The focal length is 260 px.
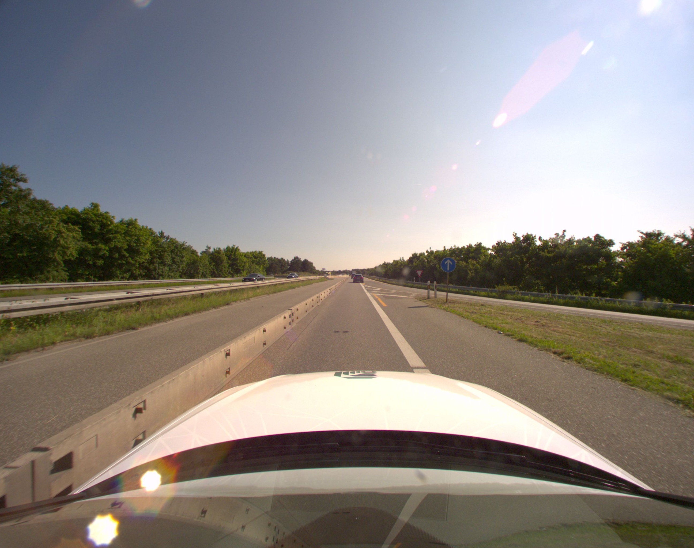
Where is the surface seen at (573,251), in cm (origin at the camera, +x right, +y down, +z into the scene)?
(1887, -176, 2207)

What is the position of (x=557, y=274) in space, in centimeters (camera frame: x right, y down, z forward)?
(1806, 20, 2276)

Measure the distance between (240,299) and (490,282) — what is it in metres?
25.0

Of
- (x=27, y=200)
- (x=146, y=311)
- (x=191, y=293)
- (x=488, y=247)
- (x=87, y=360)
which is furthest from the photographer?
(x=488, y=247)

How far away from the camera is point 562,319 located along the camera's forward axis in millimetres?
8630

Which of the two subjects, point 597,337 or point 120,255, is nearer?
point 597,337

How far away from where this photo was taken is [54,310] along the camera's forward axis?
659 centimetres

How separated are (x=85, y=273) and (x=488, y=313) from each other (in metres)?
35.0

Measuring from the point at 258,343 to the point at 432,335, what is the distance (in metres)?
3.99

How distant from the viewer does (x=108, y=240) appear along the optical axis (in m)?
27.2

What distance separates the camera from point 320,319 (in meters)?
8.53

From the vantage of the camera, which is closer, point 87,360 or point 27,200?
point 87,360

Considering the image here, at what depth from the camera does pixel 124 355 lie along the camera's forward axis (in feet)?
16.5

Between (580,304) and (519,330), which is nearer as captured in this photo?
(519,330)

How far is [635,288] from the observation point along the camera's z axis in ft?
57.9

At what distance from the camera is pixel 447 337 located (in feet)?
19.6

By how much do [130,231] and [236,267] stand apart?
31795 millimetres

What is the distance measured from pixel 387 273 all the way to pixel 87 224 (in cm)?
6306

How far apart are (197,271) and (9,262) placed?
21.5m

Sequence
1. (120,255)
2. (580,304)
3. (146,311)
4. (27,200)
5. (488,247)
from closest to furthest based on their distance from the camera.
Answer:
1. (146,311)
2. (580,304)
3. (27,200)
4. (120,255)
5. (488,247)

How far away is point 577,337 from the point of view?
5938 mm

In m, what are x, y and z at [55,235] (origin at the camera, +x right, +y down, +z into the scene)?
(-24.04, -2.96, 21.06)

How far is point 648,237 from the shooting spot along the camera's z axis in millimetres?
19530
